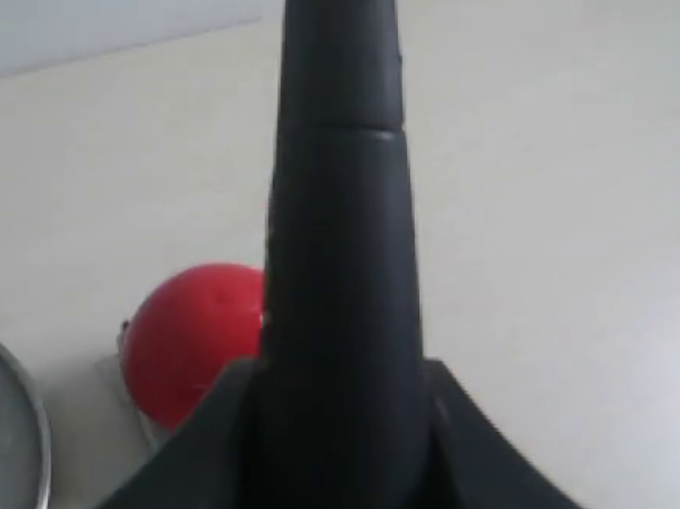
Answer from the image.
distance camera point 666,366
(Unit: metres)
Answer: Its depth is about 0.451 metres.
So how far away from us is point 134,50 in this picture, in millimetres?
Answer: 587 millimetres or so.
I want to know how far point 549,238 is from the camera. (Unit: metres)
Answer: Approximately 0.508 metres.
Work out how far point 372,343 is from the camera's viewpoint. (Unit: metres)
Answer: 0.089 metres, roughly.
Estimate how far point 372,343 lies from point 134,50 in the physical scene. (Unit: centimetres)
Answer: That's roughly 55.2 centimetres.
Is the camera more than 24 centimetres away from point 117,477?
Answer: yep
